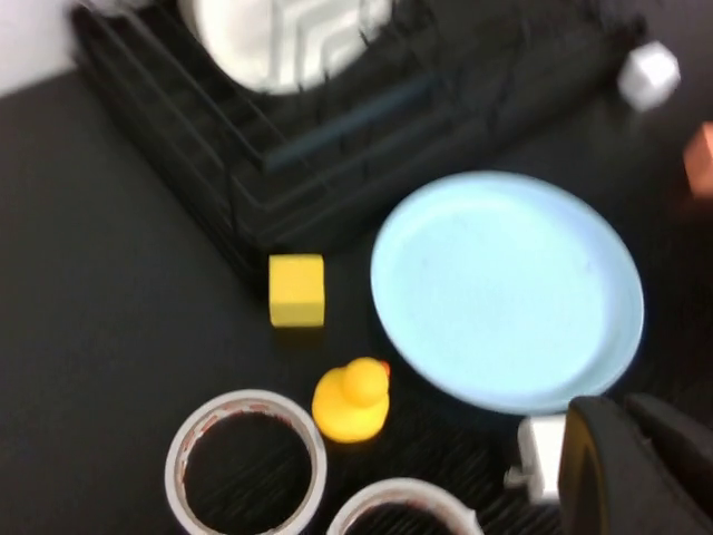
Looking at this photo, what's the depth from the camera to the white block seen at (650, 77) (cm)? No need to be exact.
59 cm.

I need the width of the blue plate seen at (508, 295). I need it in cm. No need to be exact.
19 cm.

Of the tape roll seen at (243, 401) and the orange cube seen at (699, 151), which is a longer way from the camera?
The orange cube.

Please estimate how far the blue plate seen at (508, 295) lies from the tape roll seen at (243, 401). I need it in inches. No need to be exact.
8 in.

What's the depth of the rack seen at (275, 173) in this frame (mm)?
533 mm.

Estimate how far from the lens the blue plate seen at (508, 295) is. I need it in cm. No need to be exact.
49 cm.

